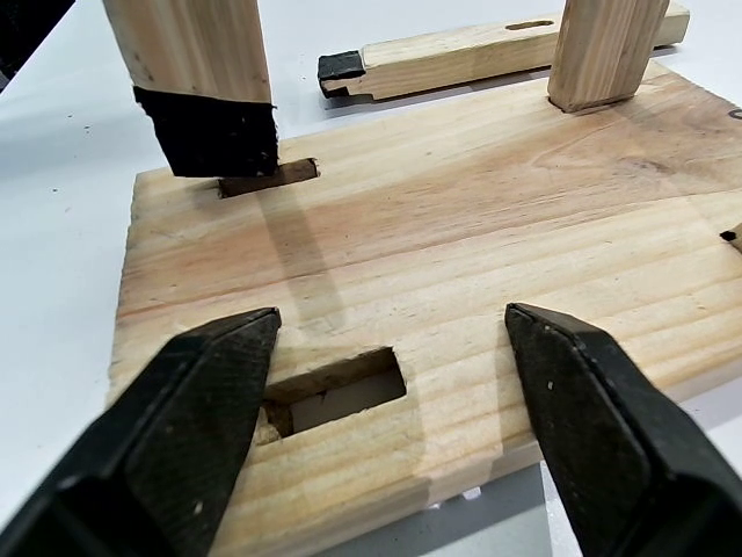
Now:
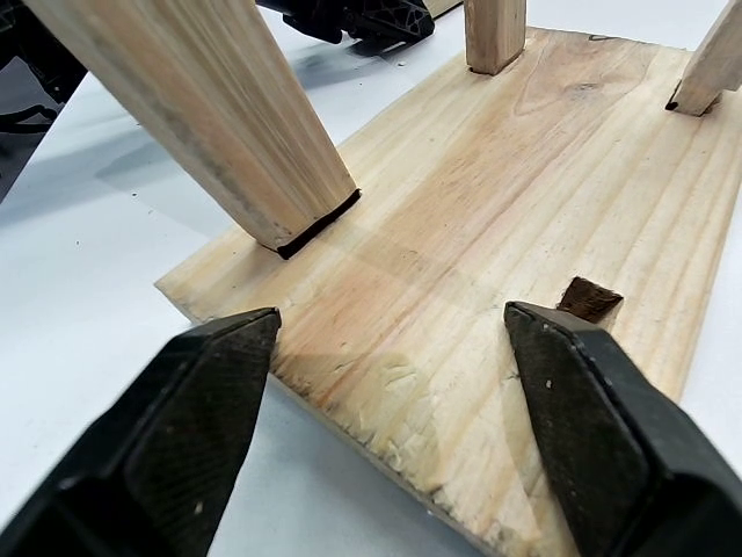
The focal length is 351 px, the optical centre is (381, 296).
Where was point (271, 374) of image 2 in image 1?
on the gripper
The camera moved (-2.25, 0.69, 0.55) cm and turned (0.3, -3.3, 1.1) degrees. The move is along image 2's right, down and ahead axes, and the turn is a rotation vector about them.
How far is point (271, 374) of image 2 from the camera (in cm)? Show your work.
Same point in image 1: it moves with the camera, so can't triangulate
Depth ≈ 10.1 cm
